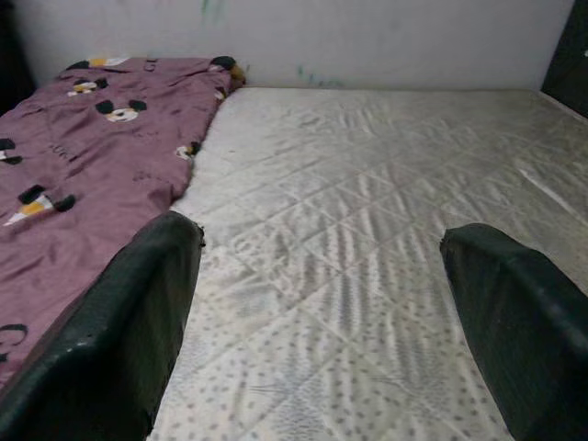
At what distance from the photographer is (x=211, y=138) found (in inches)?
37.77

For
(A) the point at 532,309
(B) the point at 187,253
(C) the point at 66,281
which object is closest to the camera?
(A) the point at 532,309

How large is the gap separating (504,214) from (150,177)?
2.273ft

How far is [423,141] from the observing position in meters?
0.961

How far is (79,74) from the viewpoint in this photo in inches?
46.69

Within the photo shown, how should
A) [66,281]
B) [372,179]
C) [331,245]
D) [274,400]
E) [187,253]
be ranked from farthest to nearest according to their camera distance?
[372,179]
[331,245]
[66,281]
[274,400]
[187,253]

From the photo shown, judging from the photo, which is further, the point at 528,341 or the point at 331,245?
the point at 331,245

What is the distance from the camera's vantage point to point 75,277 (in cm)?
52.9

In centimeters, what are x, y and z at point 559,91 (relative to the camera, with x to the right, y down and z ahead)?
(82.5, -39.5, 116.2)

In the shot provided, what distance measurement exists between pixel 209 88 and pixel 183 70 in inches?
5.23

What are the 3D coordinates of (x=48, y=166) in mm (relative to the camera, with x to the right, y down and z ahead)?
(-532, -112, 809)

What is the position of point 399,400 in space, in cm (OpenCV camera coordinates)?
(11.7, 20.3, 41.9)

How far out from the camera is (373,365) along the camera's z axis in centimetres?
45.3

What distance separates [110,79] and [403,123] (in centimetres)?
89.5

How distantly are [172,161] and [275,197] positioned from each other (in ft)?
0.822

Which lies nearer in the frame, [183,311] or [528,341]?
[528,341]

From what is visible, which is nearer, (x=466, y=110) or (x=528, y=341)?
(x=528, y=341)

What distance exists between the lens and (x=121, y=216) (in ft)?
2.149

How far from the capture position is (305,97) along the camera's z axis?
3.948 feet

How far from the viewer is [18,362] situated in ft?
1.373

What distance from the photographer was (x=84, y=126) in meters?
0.958

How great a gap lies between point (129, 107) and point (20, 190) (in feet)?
1.314

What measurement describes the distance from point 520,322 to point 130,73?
4.382ft
